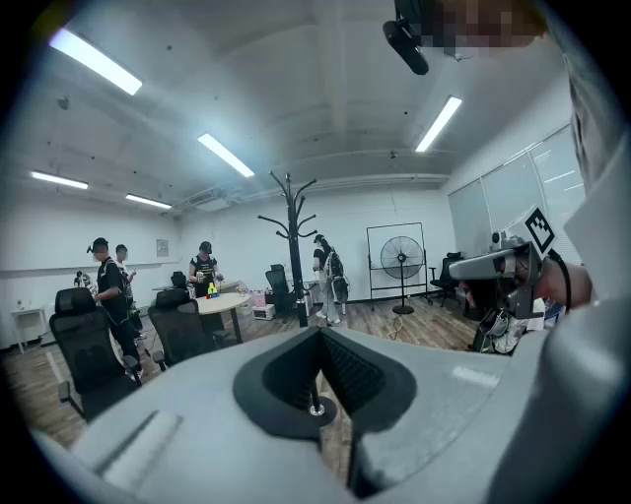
For this image, determine the depth of the point at x=380, y=177.
A) 1.6 m B) 1.0 m C) 2.7 m D) 0.6 m
Answer:
C) 2.7 m
For this image, determine the depth of the point at x=207, y=284.
A) 1.3 m B) 2.1 m
Answer:
B) 2.1 m
For this image, determine the depth of the point at x=402, y=274.
A) 1.7 m B) 0.8 m C) 2.5 m D) 1.2 m
Answer:
C) 2.5 m
